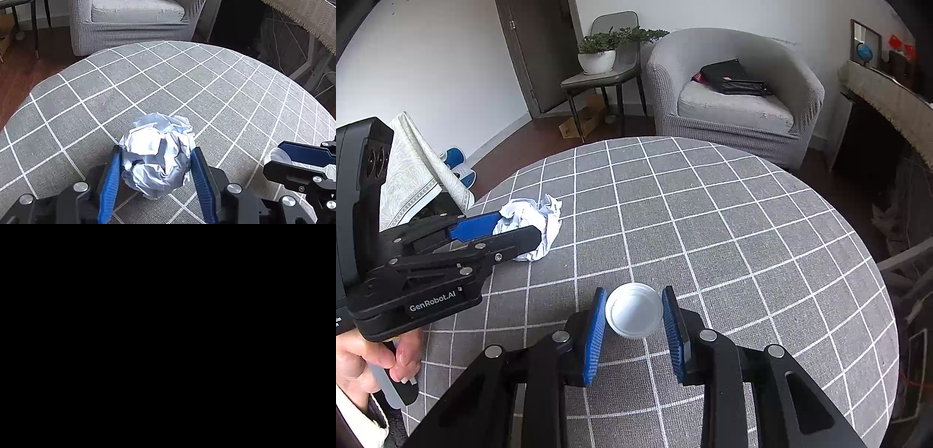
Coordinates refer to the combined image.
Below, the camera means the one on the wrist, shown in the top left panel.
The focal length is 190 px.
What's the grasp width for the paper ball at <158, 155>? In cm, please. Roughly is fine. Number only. 4
